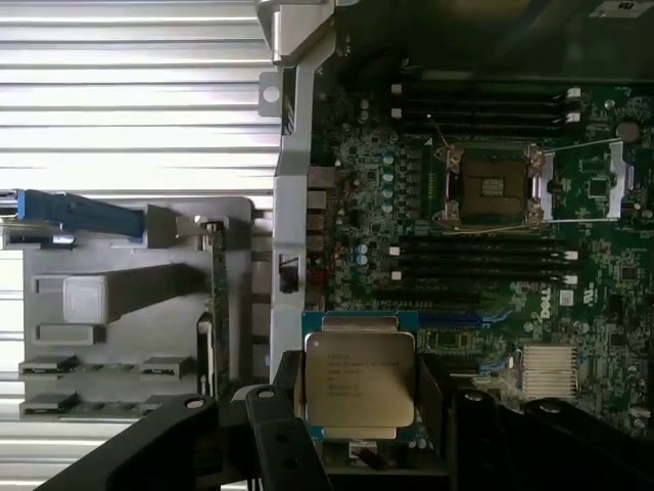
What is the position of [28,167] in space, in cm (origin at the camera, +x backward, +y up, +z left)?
(-38.2, 8.0, 28.6)

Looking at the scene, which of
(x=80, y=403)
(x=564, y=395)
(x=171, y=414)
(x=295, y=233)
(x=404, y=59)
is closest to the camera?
(x=171, y=414)

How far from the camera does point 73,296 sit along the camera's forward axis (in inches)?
9.24

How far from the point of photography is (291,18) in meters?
0.21

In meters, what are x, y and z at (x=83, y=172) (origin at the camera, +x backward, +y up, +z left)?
(-0.380, 0.074, 0.232)

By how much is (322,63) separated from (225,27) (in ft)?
0.68

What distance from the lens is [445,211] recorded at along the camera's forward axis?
1.153 feet

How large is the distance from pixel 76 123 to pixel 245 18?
0.19 meters

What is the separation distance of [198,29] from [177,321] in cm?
27.3

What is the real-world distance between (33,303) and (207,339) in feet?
0.67

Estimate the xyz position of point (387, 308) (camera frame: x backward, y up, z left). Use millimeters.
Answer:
(-356, -51, -55)

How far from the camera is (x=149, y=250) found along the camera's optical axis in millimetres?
372

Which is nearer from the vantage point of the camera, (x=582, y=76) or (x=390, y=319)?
(x=390, y=319)

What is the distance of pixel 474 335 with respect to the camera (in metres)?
0.35

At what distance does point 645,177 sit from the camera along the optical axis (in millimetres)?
352

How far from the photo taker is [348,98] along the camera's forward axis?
1.166 feet

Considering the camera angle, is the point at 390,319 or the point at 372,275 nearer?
the point at 390,319

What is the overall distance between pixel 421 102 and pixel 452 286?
163 mm

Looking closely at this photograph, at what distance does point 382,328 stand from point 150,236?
266 mm

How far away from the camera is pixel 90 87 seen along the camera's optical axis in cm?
37.8

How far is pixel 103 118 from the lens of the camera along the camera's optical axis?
0.38 metres

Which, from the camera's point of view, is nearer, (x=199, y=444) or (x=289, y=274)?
(x=199, y=444)

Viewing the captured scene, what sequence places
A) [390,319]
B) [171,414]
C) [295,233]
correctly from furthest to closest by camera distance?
[295,233]
[390,319]
[171,414]
